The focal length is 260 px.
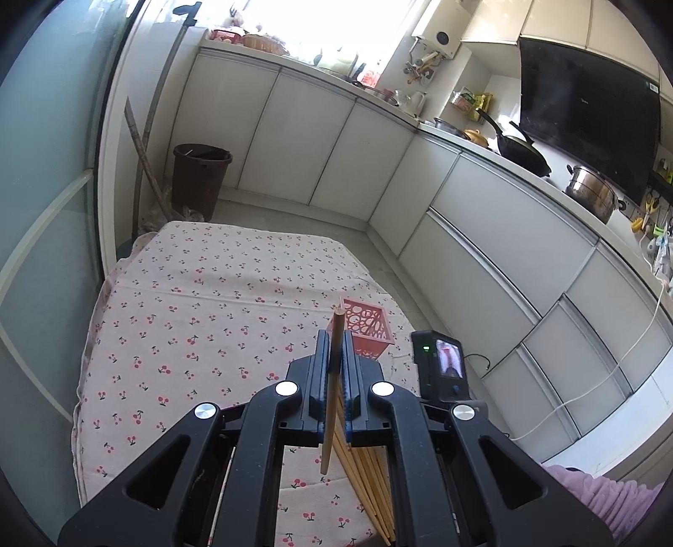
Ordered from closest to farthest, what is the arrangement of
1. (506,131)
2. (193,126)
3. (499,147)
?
(193,126), (499,147), (506,131)

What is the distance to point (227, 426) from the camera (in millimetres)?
62

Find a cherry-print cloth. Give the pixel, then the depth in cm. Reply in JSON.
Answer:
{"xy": [202, 295], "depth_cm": 39.6}

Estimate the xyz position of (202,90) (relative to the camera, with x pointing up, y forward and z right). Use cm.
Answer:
(81.0, 80.8, -58.7)

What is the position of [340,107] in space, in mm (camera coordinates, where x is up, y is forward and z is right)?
(810, 1069, 23)

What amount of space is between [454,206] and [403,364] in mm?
815

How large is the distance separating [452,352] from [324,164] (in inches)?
47.14

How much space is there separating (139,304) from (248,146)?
1002 mm

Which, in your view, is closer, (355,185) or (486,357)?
(486,357)

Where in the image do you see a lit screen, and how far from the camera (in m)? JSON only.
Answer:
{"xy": [450, 357], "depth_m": 0.267}

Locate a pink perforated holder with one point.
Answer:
(367,333)

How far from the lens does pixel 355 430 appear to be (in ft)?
0.21

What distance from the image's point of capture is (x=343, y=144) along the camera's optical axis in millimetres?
1208

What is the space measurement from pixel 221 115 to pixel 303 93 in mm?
388

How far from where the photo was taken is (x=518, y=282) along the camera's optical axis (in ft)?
2.40

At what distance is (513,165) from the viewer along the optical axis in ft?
2.41

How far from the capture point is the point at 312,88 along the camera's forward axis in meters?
0.97

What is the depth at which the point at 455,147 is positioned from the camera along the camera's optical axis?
1014 millimetres

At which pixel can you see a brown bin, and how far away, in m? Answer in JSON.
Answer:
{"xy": [200, 177], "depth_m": 0.837}

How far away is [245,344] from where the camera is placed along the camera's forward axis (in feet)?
1.19

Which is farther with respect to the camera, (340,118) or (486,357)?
(340,118)
